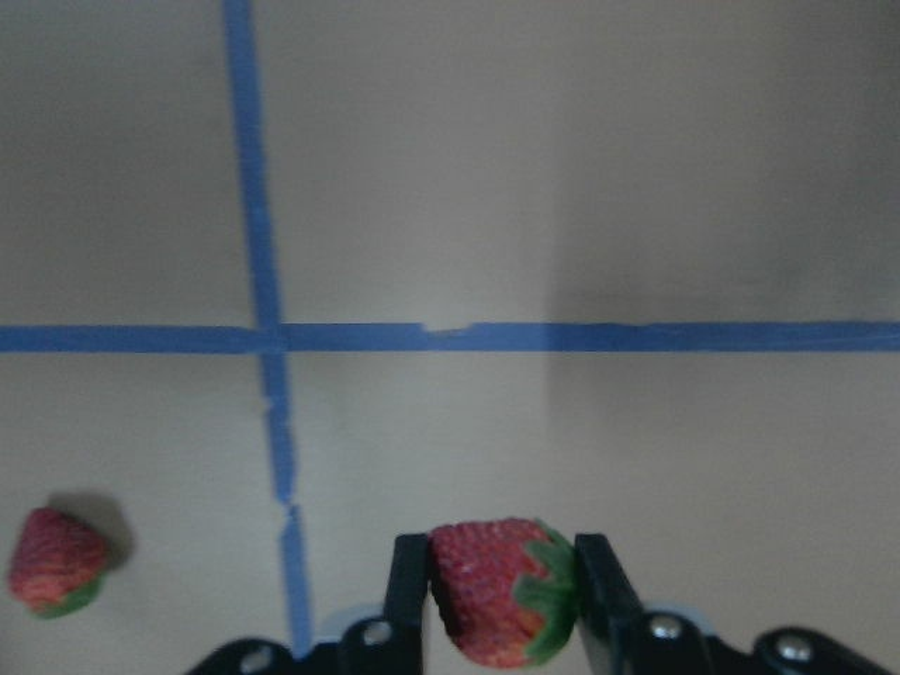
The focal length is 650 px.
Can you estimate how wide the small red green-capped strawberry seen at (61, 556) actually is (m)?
0.032m
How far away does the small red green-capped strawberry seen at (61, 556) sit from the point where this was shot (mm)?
239mm
